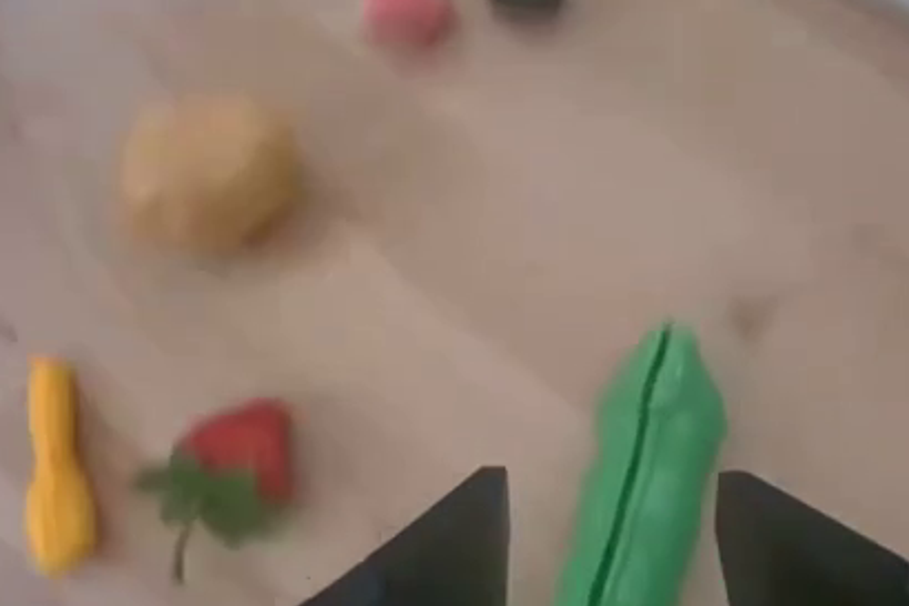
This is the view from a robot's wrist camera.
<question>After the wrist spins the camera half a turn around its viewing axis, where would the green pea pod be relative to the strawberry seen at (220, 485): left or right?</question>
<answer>Left.</answer>
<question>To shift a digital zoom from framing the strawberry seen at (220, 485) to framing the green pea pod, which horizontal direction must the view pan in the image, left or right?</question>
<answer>Right.</answer>
